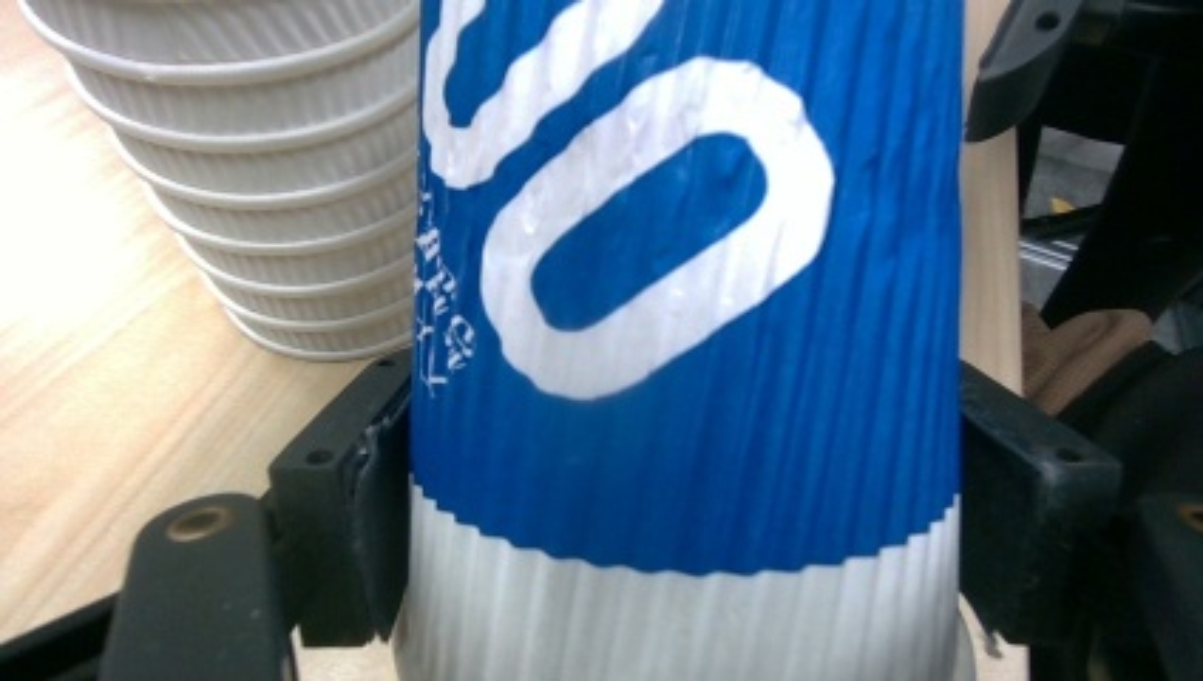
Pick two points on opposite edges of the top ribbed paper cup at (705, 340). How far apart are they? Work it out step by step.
Actual size ≈ 5.4 cm
Edges: (417, 338), (953, 342)
Apparent size = √((953 − 417)² + (342 − 338)²) = 536 px
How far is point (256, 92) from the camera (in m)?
0.12
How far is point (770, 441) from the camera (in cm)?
5.3
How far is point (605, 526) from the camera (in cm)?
5.5
